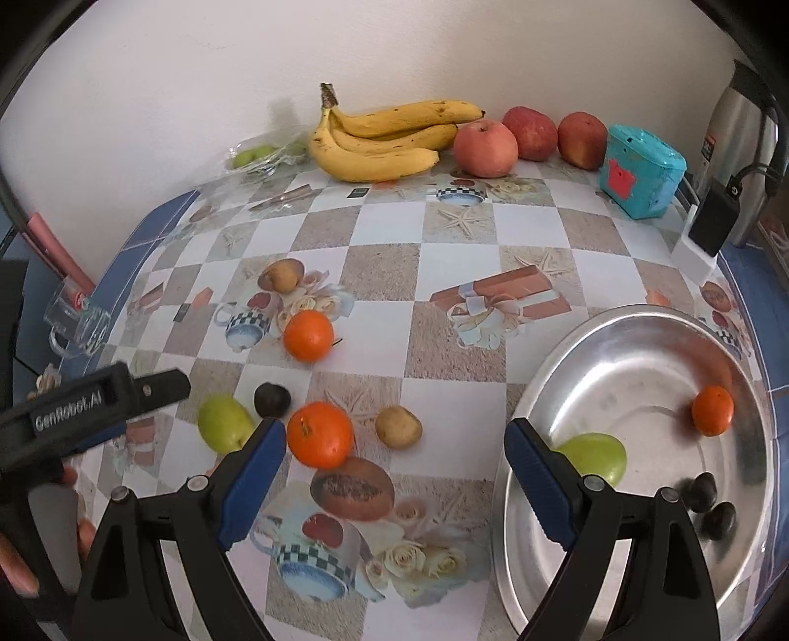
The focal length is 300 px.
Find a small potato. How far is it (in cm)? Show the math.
Position in the image: (399, 427)
Opposite edges: (378, 412), (415, 444)
Apparent size = sqrt((415 - 378)^2 + (444 - 412)^2) = 49 px
Real size ≈ 2.7 cm
Distance from the camera = focal length * real size / apparent size = 300 * 2.7 / 49 = 16.5 cm
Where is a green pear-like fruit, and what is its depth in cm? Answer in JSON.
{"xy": [599, 456], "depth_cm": 11.5}
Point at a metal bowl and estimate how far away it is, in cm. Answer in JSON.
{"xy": [513, 533], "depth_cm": 11.6}
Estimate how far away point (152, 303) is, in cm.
30.6
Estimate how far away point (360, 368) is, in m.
0.205
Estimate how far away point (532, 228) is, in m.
0.239
